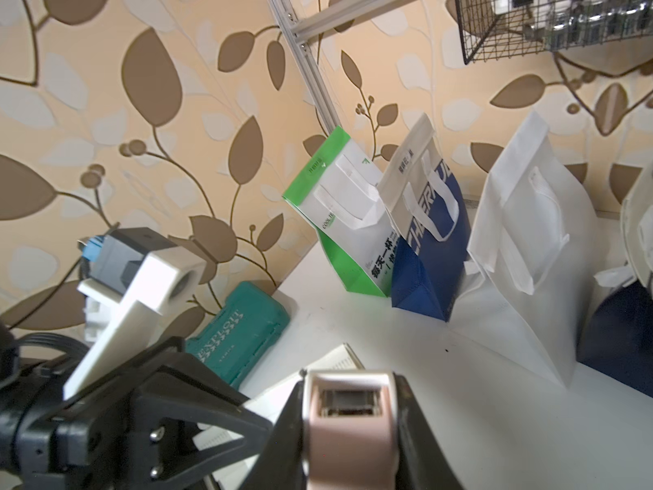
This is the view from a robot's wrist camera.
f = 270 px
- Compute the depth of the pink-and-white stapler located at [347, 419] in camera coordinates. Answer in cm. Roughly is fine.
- 7 centimeters
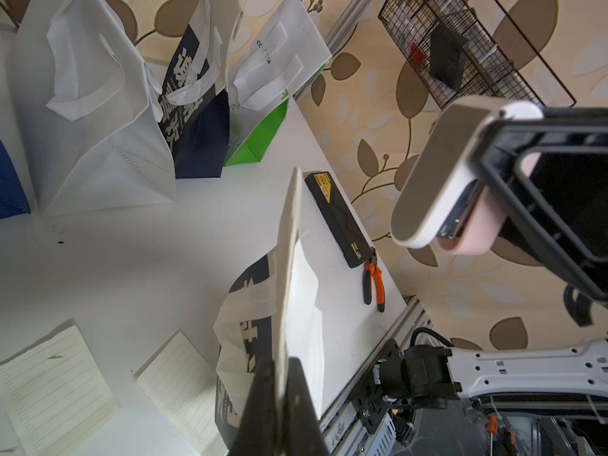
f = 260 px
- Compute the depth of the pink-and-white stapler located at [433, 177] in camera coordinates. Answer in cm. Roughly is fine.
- 11 centimeters
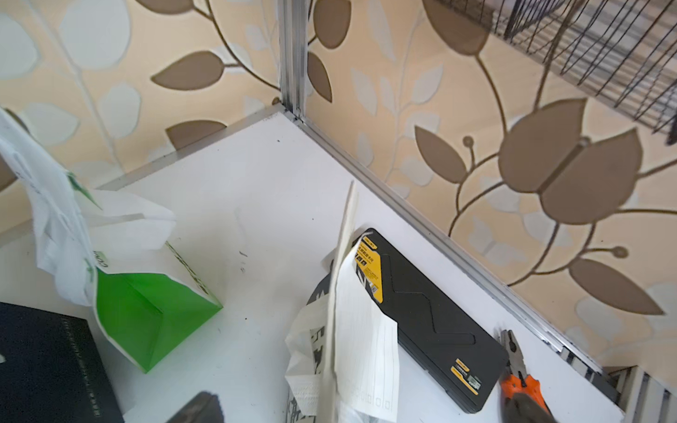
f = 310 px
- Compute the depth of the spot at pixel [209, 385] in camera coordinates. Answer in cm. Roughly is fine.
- 34 centimeters
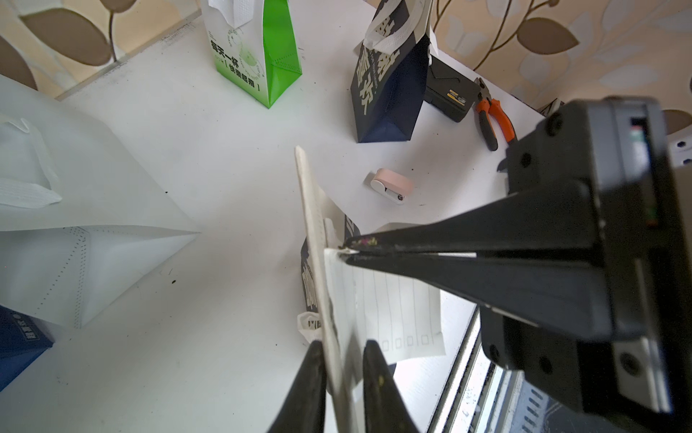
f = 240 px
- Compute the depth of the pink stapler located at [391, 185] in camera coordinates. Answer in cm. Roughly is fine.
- 37 centimeters
